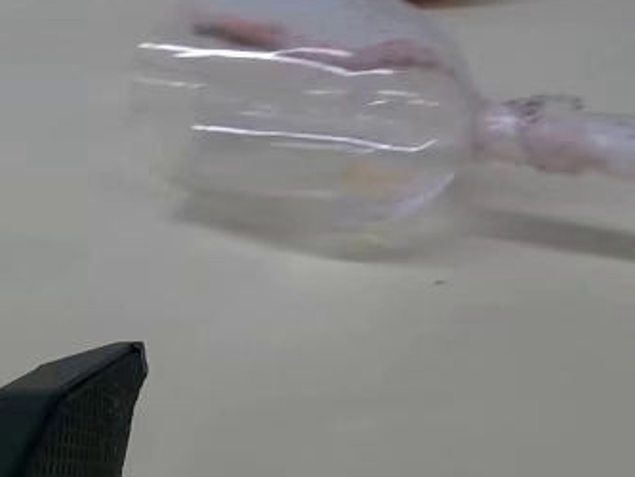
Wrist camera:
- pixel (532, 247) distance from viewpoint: 23cm.
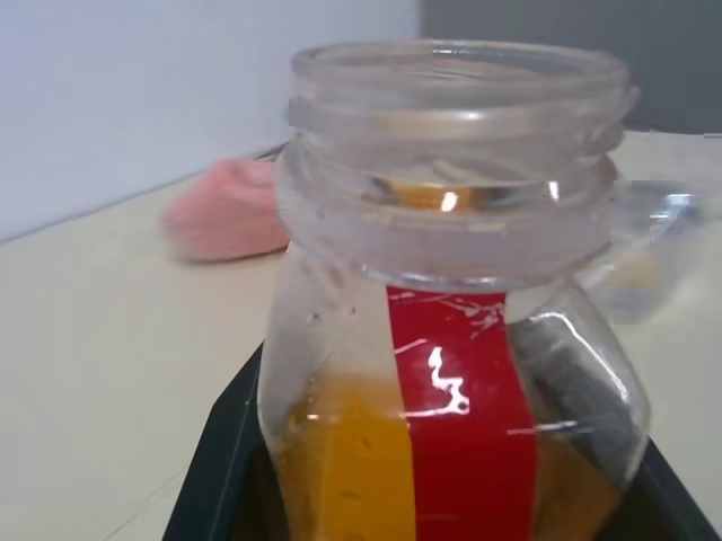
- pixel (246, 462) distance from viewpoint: 6cm.
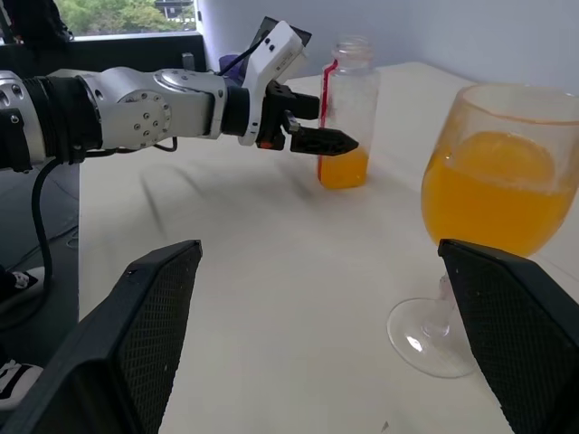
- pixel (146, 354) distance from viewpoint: 7cm.
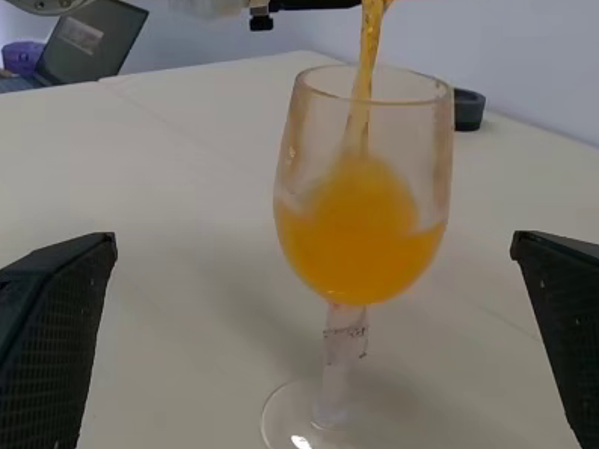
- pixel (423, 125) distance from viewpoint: 21cm.
